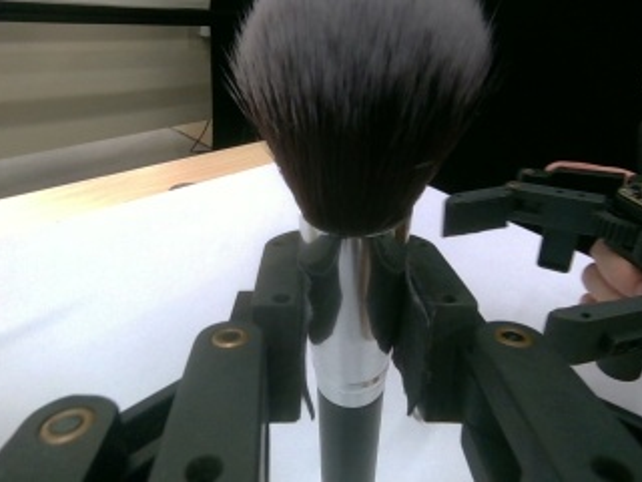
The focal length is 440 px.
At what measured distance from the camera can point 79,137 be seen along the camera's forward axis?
4.739ft

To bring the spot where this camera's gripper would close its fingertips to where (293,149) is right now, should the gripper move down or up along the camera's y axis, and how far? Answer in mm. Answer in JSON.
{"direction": "up", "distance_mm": 23}

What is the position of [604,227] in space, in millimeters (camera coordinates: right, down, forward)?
(142, -7, 222)

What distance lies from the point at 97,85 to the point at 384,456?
1.540m

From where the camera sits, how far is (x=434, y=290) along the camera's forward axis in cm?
7.9

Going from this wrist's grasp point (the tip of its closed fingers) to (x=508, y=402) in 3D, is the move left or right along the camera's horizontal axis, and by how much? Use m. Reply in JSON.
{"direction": "right", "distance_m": 0.019}

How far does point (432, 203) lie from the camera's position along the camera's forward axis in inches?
20.97

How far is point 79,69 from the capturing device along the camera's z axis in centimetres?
134.5

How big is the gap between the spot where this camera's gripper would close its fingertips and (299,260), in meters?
0.027

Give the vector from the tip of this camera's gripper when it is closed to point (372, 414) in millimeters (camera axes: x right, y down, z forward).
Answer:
(7, 37, -2)

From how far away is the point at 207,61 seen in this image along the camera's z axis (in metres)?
1.701

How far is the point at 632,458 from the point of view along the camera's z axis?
4.7 centimetres

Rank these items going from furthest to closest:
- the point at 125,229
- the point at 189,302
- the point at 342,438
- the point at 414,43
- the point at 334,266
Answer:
1. the point at 125,229
2. the point at 189,302
3. the point at 342,438
4. the point at 334,266
5. the point at 414,43

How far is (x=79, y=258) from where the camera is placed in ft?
1.110

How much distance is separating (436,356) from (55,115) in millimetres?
1602

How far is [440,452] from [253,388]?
0.234 m

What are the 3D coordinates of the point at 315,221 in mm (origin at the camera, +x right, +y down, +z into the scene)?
(-1, -4, 81)

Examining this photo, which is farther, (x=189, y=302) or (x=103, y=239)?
(x=103, y=239)

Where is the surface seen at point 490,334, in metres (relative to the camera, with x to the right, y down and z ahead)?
(0.028, 0.015, 0.073)

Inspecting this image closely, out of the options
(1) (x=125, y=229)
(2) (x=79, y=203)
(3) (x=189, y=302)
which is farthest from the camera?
(2) (x=79, y=203)

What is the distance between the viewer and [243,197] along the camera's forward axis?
468 millimetres

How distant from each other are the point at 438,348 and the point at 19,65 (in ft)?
5.046

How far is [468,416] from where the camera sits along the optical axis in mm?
75

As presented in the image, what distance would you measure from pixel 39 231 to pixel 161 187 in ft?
0.516

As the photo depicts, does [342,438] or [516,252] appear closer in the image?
[342,438]

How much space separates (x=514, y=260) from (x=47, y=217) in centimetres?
46.5

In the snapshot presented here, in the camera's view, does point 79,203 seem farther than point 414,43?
Yes
